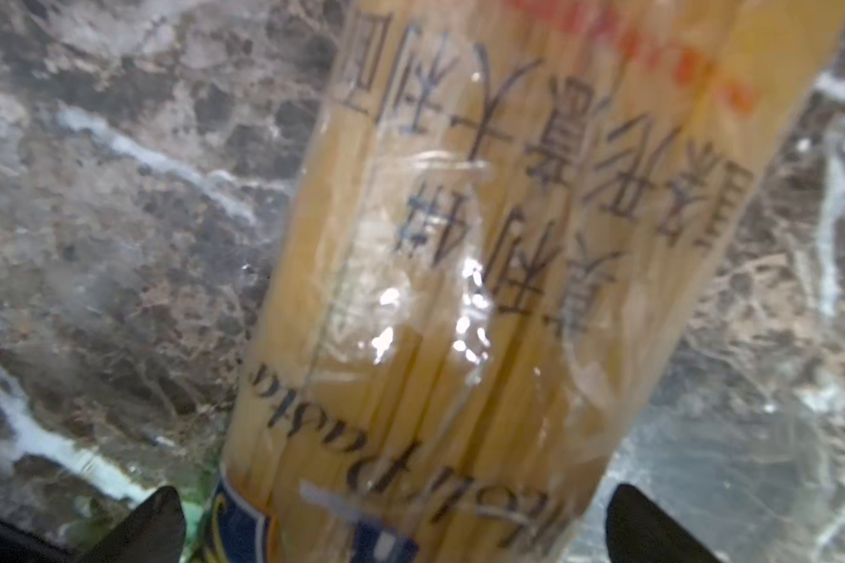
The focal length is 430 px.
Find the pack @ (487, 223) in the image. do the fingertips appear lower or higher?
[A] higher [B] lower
B
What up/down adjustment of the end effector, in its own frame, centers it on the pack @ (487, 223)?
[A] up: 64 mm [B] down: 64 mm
A
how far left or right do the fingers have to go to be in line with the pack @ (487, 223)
right: 14 mm
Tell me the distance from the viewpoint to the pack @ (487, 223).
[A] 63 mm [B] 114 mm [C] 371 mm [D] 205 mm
A
